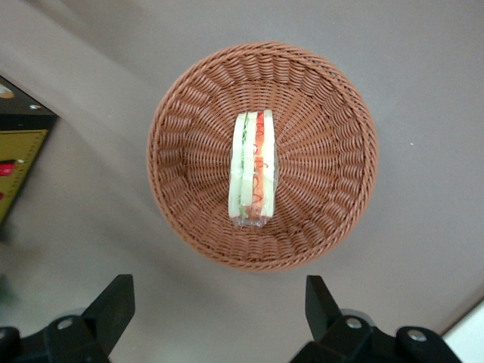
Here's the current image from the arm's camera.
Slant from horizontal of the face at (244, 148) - 42°
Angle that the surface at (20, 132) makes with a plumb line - 1°
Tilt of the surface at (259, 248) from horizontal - 58°
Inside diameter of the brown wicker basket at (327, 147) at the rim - 27.2 centimeters
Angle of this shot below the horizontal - 77°
